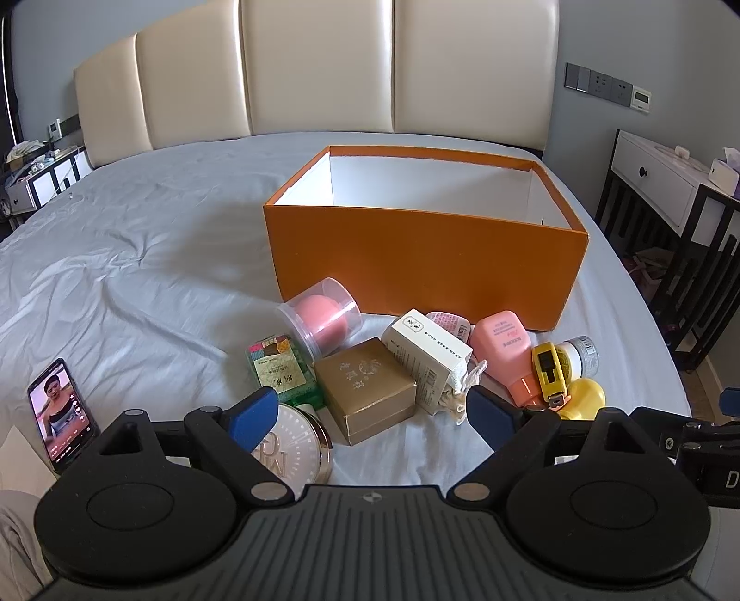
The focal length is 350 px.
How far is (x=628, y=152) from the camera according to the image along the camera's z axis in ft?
2.48

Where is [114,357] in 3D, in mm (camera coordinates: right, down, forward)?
(-292, 55, 311)

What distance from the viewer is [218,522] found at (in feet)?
0.16

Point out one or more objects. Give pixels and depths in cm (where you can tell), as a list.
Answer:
- pink sponge (319,317): 28.9 cm
- square gold gift box (370,389): 24.0 cm
- lit screen (60,414)
- small green printed carton (278,370): 27.9 cm
- white oblong carton (430,352): 23.8 cm
- round silver compact (296,451)

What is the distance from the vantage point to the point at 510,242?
26.9cm

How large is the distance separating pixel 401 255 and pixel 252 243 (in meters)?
0.27

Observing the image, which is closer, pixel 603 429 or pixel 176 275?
pixel 603 429

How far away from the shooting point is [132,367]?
0.987 ft

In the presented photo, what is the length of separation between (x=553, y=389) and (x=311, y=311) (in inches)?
8.26

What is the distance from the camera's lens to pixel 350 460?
242 millimetres

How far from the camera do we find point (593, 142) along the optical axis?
34.33 inches

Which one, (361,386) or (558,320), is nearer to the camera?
(361,386)

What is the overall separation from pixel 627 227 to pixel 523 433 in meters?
1.35

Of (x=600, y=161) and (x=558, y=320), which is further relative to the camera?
(x=600, y=161)

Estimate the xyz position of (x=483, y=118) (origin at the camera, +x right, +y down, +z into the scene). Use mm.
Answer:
(324, -549, 850)

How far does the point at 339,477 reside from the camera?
9.09 inches

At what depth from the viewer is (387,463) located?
0.24 m

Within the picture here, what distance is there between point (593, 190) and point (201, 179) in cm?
122.3
